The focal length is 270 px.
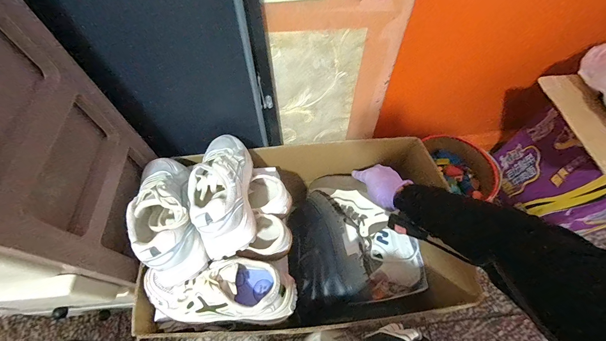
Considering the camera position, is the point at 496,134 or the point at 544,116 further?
the point at 496,134

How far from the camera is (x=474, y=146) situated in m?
0.725

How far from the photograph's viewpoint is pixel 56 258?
326 mm

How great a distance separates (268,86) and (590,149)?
1.996 ft

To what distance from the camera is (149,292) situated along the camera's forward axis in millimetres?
455

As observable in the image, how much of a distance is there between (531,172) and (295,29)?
753 mm

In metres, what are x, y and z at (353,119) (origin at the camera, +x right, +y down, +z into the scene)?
(0.113, -0.114, 0.612)

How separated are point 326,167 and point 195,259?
1.359ft

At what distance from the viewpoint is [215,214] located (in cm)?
38.4

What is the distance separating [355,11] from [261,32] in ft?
0.480

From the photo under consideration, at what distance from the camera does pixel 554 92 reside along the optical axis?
564 mm

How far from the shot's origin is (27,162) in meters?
0.317

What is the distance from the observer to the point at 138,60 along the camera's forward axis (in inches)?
18.03

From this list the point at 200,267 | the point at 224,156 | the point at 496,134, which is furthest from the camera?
the point at 496,134

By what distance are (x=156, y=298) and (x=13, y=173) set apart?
26.6cm

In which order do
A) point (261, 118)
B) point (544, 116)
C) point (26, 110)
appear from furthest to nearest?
point (544, 116) → point (261, 118) → point (26, 110)

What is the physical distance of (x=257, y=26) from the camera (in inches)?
15.80

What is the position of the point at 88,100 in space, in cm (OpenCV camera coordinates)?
(-32.6, -10.6, 41.4)

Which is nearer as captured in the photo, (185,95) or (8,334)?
(185,95)

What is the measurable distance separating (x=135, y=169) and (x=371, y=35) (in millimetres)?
507

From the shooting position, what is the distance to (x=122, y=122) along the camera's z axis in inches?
19.07

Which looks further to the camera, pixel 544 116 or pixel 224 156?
pixel 544 116

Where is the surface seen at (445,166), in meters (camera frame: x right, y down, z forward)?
(0.395, -0.010, 0.751)
